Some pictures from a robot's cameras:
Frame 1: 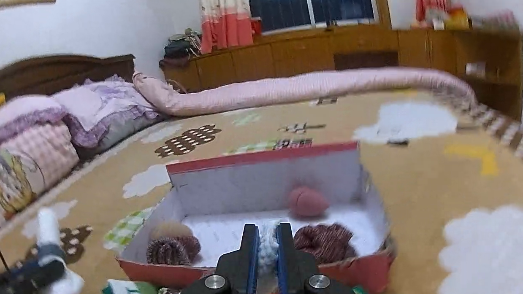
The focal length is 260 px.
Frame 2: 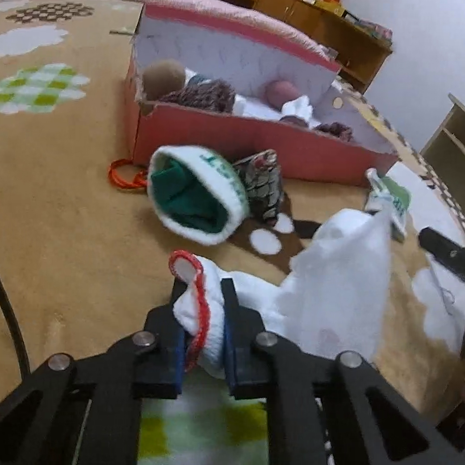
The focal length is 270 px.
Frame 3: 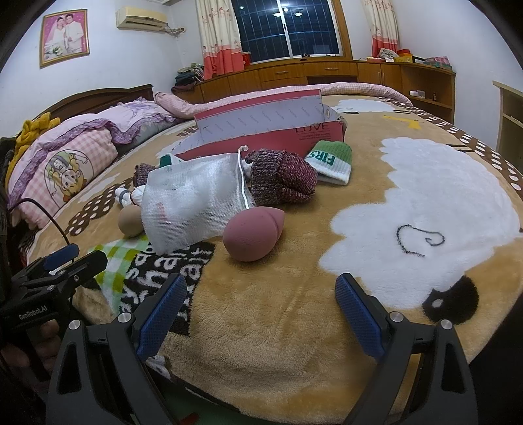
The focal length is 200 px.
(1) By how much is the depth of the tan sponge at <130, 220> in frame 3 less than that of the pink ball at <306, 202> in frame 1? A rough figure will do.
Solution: 117mm
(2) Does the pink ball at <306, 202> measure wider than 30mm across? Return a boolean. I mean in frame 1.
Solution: true
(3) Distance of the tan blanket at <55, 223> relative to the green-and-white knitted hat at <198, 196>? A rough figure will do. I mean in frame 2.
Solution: around 79mm
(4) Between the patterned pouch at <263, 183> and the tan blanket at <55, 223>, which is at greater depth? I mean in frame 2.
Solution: the patterned pouch
